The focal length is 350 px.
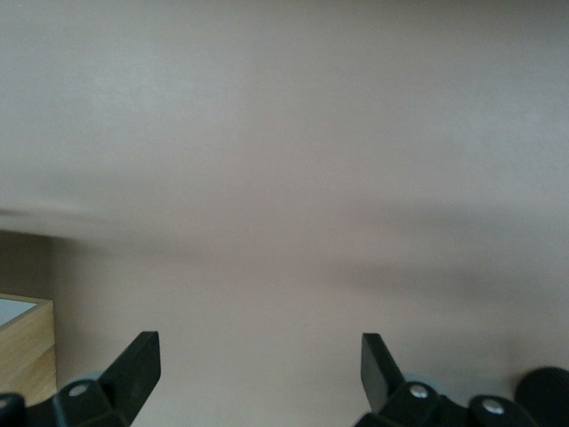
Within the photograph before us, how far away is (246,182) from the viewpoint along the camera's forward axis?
0.461 meters

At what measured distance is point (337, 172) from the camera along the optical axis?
45.0 centimetres

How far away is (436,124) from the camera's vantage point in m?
0.430

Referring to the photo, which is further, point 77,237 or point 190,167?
point 77,237

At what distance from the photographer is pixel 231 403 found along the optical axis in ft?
1.758

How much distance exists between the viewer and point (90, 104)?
45.1cm

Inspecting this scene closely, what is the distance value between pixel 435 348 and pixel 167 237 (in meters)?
0.415

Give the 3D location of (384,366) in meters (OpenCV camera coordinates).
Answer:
(0.034, 0.053, 0.118)

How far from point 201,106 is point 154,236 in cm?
19.1

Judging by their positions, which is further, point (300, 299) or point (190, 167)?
point (300, 299)

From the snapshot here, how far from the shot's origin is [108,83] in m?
0.444

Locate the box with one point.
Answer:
(22, 348)

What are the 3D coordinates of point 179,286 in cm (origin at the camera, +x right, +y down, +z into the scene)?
(-15.6, 10.5, 49.9)

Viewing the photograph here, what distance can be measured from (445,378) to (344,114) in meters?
0.409

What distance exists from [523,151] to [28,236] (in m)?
0.687

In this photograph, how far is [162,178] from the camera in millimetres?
466

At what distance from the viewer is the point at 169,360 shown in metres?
0.527
